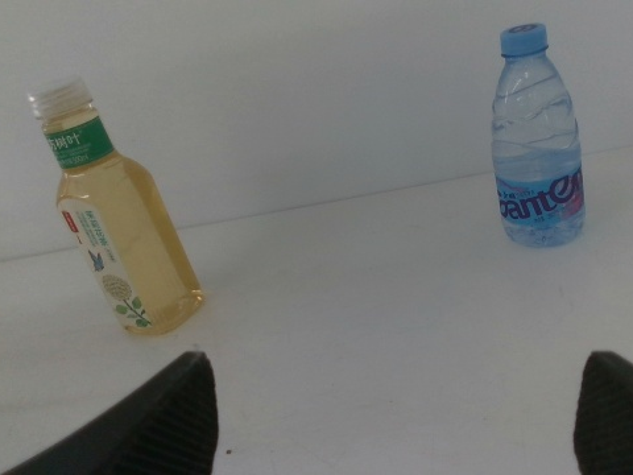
Is the tea bottle less than 70 centimeters from the gripper's fingertips? -> Yes.
